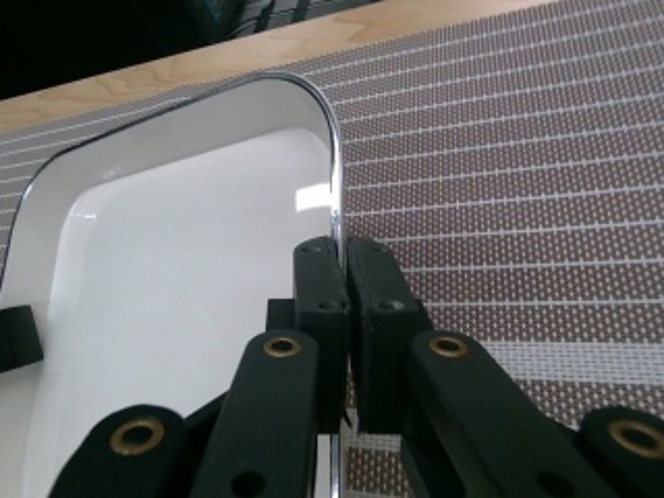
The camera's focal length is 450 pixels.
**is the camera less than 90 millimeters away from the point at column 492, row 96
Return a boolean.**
false

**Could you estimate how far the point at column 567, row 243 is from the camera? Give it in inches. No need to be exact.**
6 inches

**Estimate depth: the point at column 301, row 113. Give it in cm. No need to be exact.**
17 centimeters

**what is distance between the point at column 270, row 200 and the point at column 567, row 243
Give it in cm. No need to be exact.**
10 centimeters

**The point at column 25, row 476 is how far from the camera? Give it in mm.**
166 millimeters

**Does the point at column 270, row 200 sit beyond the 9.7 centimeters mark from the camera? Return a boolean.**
true

